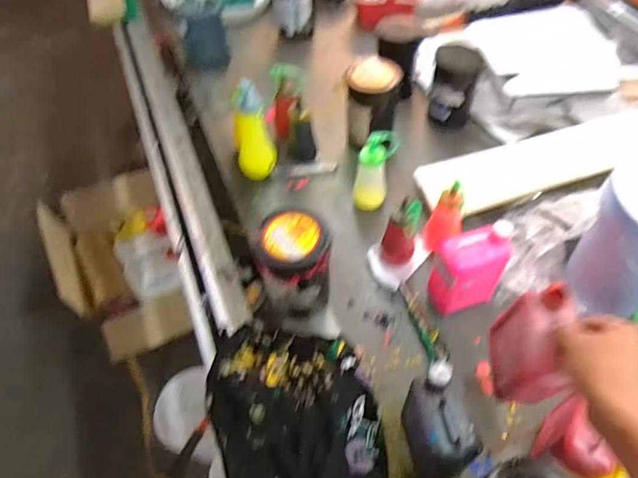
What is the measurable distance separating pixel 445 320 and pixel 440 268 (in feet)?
0.323

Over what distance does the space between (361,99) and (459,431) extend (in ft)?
2.132

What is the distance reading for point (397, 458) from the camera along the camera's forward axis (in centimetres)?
60.2

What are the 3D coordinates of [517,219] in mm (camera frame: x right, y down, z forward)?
(376, -37, 827)

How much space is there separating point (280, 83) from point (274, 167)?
0.524ft

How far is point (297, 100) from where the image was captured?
86.5cm

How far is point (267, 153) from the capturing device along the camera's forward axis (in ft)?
3.002

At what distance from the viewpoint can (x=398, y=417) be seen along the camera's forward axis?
0.635 metres

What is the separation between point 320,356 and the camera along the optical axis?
0.645 m

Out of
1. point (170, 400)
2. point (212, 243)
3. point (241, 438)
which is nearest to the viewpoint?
point (241, 438)

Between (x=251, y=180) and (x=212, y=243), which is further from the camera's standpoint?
(x=251, y=180)

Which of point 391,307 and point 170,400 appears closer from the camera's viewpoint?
point 391,307

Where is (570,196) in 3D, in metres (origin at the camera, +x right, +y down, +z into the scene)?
(0.469, -0.079, 0.805)

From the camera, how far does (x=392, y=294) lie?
0.761 meters

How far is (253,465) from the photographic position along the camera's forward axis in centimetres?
58.6

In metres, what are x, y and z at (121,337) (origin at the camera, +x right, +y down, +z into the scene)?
(-0.549, 0.282, 1.365)

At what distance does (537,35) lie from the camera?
1.034 m

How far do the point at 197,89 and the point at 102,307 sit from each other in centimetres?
68.1

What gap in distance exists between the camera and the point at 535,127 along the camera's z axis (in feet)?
3.201

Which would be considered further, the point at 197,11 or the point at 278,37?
the point at 278,37

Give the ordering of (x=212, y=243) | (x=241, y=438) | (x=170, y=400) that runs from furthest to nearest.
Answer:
1. (x=170, y=400)
2. (x=212, y=243)
3. (x=241, y=438)

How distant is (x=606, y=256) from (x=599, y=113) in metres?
0.524

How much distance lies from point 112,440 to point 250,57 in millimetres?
1073
